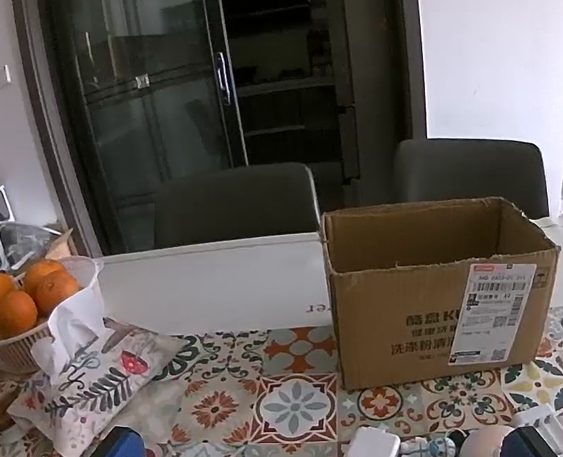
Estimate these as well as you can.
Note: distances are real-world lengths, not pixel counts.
> Between pixel <524, 209> and pixel <117, 272>, how far is it?
3.0 ft
> depth of pixel <150, 161> relative to pixel <431, 99>, how much more
1.2 ft
> Give the 3D distance separating pixel <150, 161> and pixel <68, 114>.
1.5 ft
> Which is more close to camera, pixel <519, 82> or pixel <68, 114>?
pixel <519, 82>
